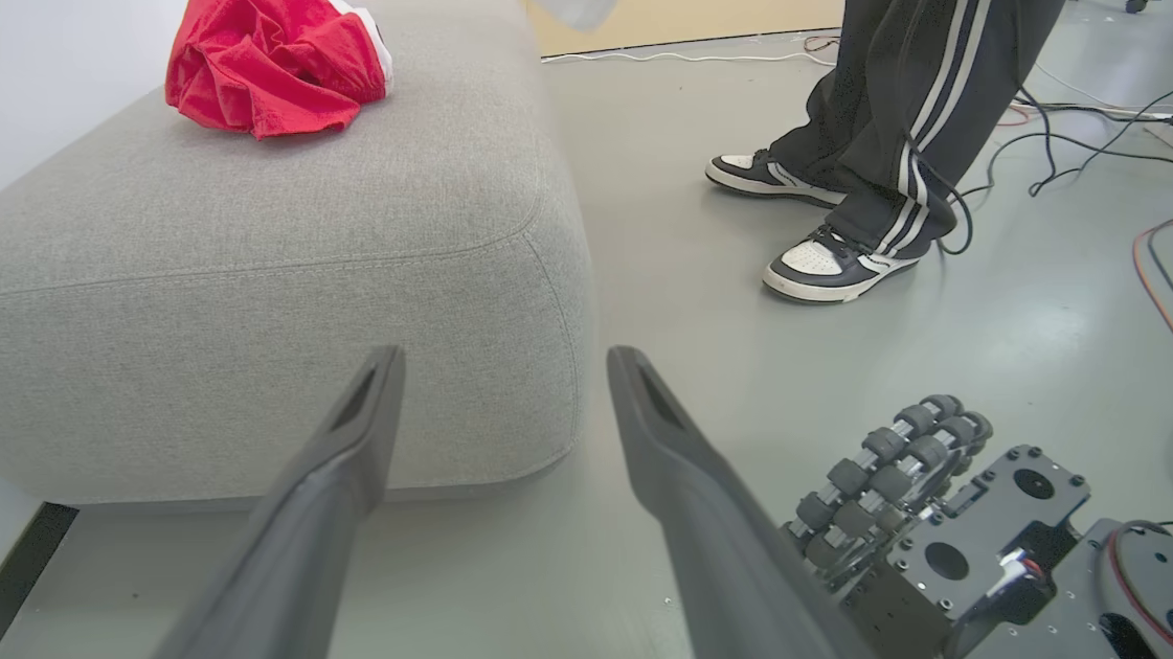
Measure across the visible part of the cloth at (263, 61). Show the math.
Actual size ≈ 16.7 cm
Edges: (170, 61), (390, 61)
Size in pixels = 390 − 170 = 220 px
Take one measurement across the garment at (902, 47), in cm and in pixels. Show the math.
Actual size ≈ 23.5 cm
Edges: (844, 18), (1010, 101)
Size in pixels = √((1010 − 844)² + (101 − 18)²) = 186 px
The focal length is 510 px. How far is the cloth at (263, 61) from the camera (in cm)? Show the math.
Distance = focal length × actual size ÷ size in pixels = 510 × 16.7 ÷ 220 = 38.7 cm
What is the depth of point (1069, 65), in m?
1.31
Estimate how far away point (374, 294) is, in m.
0.32
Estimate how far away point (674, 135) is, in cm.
120.8
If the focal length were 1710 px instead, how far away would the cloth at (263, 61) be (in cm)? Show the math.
Distance = focal length × actual size ÷ size in pixels = 1710 × 16.7 ÷ 220 = 129.8 cm
